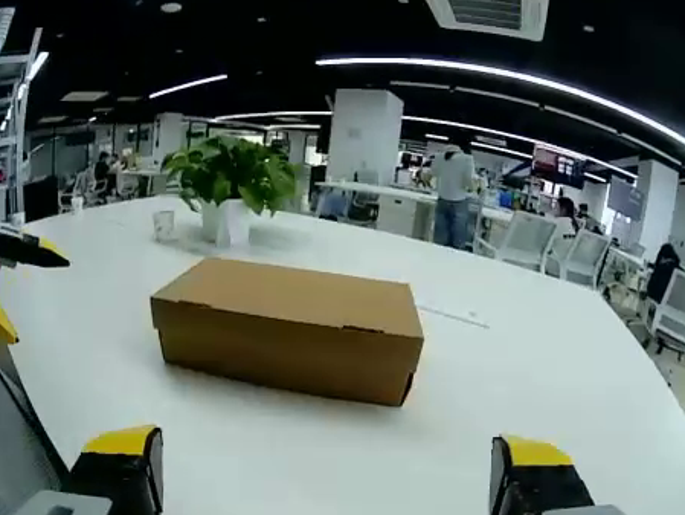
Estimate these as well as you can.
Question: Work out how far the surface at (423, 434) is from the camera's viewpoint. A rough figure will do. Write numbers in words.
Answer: twenty-eight centimetres

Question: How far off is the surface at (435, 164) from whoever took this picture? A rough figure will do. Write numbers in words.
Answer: two hundred eighty-seven centimetres

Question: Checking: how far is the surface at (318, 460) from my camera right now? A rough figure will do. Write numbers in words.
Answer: twenty-four centimetres

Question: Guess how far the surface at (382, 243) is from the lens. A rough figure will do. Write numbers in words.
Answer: one hundred six centimetres

